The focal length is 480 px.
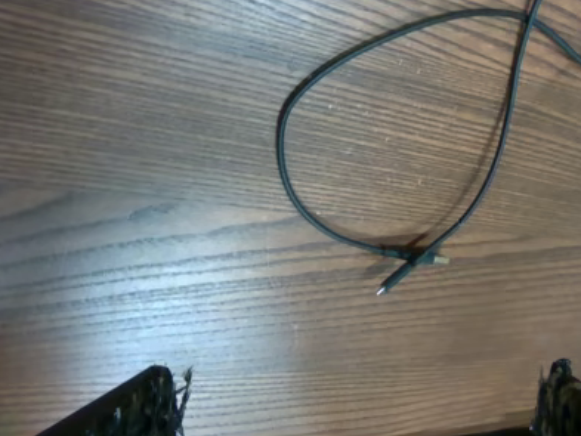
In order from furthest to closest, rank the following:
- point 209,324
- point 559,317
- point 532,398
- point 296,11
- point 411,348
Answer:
point 532,398, point 559,317, point 411,348, point 209,324, point 296,11

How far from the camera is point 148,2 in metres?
0.232

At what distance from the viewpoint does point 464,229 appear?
0.326m

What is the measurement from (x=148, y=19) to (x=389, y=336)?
254mm

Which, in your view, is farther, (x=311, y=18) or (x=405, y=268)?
(x=405, y=268)

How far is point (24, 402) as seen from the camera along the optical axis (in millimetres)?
302

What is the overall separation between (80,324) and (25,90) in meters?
0.129

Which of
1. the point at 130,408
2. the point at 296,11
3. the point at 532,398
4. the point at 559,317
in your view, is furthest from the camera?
the point at 532,398

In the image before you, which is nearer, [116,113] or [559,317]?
[116,113]

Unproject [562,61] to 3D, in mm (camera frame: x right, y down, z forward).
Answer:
(176, -102, 289)

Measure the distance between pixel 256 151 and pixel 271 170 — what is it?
0.046ft

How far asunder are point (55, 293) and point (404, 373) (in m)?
0.247

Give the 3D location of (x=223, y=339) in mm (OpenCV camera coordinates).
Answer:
(-41, 78, 317)

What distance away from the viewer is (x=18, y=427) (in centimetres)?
30.9

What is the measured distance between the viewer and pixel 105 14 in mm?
231

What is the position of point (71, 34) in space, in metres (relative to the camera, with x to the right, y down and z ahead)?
(-0.096, -0.082, 0.231)

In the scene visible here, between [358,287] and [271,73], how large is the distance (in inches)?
5.96

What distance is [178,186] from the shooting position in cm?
27.0

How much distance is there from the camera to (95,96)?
0.244 m

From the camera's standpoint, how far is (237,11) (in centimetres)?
24.0

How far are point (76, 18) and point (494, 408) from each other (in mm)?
431

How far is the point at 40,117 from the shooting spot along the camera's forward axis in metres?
0.242

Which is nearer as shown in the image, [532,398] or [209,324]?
[209,324]
